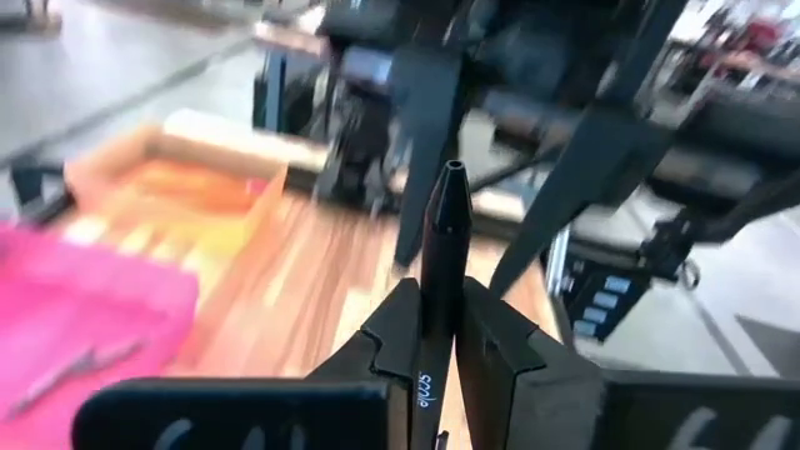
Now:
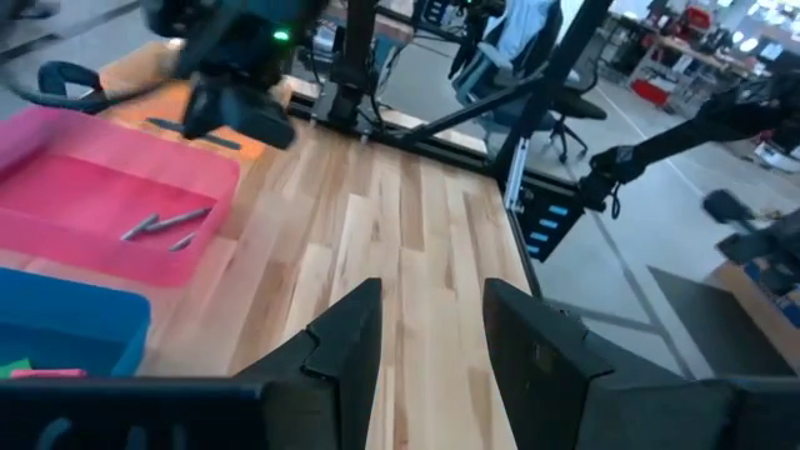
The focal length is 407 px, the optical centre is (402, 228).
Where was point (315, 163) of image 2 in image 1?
[311, 251]
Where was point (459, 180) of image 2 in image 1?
[489, 259]
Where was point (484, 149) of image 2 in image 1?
[521, 213]
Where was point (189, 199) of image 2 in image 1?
[141, 319]
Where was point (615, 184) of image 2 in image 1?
[692, 248]
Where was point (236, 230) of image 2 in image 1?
[193, 360]
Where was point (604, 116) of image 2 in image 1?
hidden
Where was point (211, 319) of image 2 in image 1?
out of view
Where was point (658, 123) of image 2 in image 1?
hidden
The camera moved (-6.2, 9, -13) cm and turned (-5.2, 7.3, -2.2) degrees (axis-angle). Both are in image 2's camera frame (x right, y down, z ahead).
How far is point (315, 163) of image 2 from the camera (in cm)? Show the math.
Same point in image 1: (311, 251)
Lens distortion: small
With the camera's turn undone = (311, 251) rotated by (5.2, -7.3, 2.2) degrees = (255, 209)
Disparity in x = 255 - 315 = -60 px
Pixels from centre = 255 - 402 = -147 px
Depth = (focal length * move right - pixels from centre * move ahead) / disparity = (407 * (-6.2) - (-147) * (-13)) / (-60) = (-2523.4 - 1911) / (-60) = -4434.4 / (-60) = 73.9 cm
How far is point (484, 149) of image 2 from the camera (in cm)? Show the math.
Same point in image 1: (521, 213)
Lens distortion: small
With the camera's turn undone = (521, 213) rotated by (5.2, -7.3, 2.2) degrees = (468, 180)
Disparity in y = 180 - 149 = 31 px
Pixels from centre = 180 - 228 = -48 px
Depth = (focal length * move down - pixels from centre * move ahead) / disparity = (407 * 9 - (-48) * (-13)) / 31 = (3663 - 624) / 31 = 3039 / 31 = 98.0 cm
